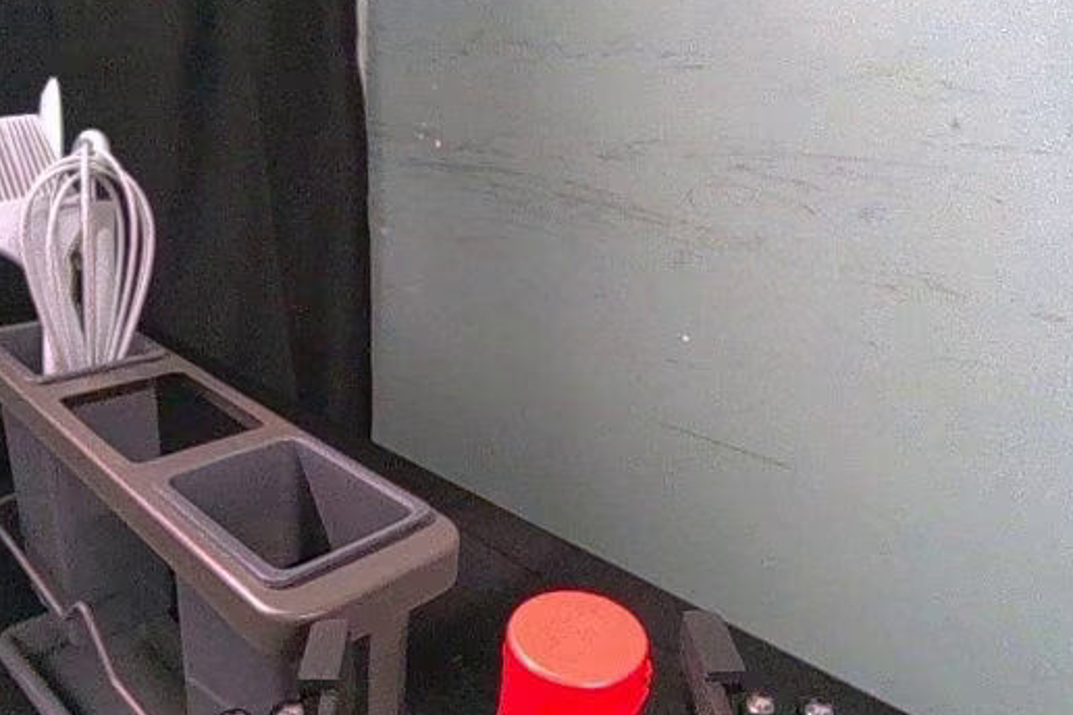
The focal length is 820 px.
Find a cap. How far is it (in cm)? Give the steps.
Location: (577, 682)
Opposite edges: (501, 676), (650, 691)
Size in the image = √((650 − 501)² + (691 − 676)²) = 150 px
True size ≈ 3.0 cm
Distance = focal length × true size ÷ size in the image = 820 × 3.0 ÷ 150 = 16.4 cm
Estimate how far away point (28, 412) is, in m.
0.279
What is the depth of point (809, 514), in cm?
70.2
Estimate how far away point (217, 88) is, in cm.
89.4
